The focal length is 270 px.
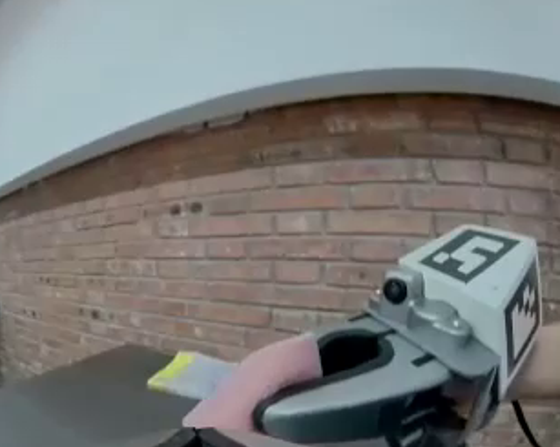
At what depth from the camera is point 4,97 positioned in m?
0.979

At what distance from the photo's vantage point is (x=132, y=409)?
1.327 feet

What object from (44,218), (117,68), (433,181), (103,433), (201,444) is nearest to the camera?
(201,444)

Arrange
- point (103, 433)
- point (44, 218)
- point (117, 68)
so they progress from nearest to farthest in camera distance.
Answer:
point (103, 433)
point (117, 68)
point (44, 218)

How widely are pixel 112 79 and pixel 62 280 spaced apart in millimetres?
819

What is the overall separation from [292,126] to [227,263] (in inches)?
15.48

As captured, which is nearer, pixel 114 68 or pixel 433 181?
pixel 433 181

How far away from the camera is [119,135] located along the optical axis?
2.457 feet

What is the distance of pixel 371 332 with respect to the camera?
0.180m

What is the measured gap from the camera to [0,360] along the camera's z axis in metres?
1.040

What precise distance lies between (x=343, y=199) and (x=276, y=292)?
0.277 meters

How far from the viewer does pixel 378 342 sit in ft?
0.556

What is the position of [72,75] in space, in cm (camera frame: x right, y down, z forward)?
(-70.2, -60.2, 80.8)

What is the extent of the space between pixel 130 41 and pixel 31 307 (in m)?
1.276

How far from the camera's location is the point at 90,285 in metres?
0.853

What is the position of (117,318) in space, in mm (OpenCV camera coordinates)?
(-561, 321, 805)

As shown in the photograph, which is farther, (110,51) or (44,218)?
(44,218)

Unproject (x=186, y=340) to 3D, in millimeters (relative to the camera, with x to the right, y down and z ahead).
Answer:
(-266, 345, 733)

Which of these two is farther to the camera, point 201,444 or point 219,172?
point 219,172

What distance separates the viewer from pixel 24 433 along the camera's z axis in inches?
9.50

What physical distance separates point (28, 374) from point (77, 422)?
4.152ft

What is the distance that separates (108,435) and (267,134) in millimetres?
771

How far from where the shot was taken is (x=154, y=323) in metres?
0.767
